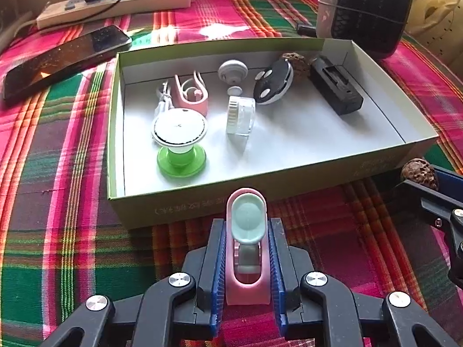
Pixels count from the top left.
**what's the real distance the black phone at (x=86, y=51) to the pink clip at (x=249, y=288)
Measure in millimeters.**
289 mm

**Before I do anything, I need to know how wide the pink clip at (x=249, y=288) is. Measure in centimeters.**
1.7 cm

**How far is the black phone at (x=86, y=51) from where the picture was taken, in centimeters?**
24.9 cm

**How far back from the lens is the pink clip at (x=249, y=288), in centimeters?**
9.4 cm

